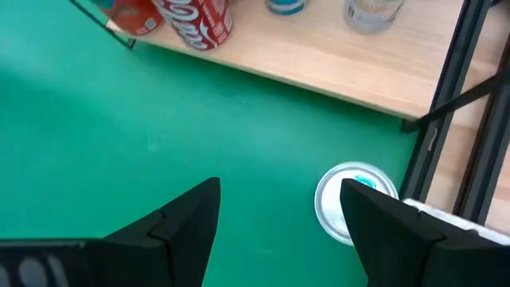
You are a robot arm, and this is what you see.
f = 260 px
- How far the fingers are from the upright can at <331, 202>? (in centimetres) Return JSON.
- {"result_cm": 7.3}
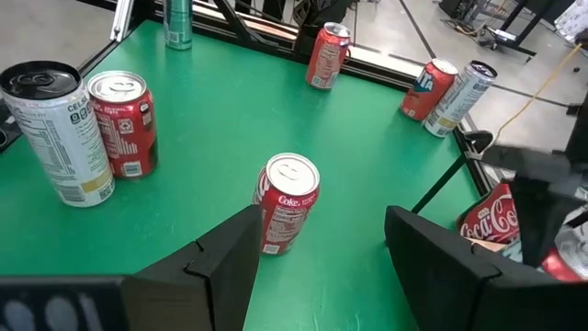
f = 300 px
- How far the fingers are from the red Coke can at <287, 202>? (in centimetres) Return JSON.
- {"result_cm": 17.7}
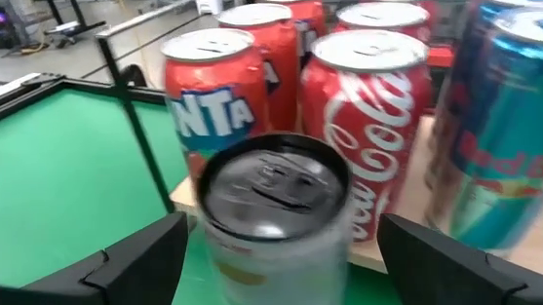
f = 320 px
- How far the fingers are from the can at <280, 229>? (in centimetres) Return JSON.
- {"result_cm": 2.0}
